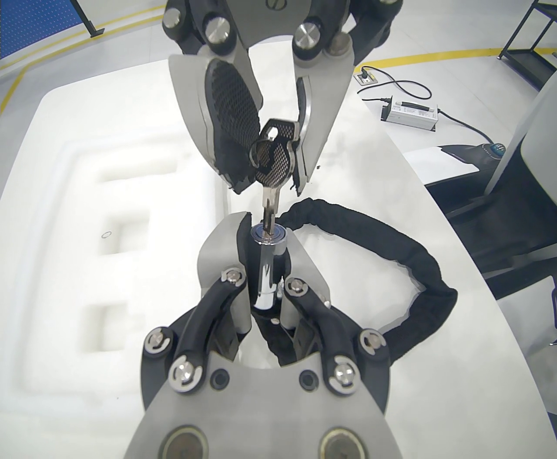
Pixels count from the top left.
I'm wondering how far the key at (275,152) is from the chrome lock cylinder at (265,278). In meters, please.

Looks like 0.062 metres.

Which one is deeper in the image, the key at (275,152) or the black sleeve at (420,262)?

It would be the black sleeve.

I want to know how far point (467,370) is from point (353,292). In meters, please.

Roughly 0.122 metres in a straight line.

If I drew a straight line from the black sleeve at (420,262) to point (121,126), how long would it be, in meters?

Close to 0.456 metres.

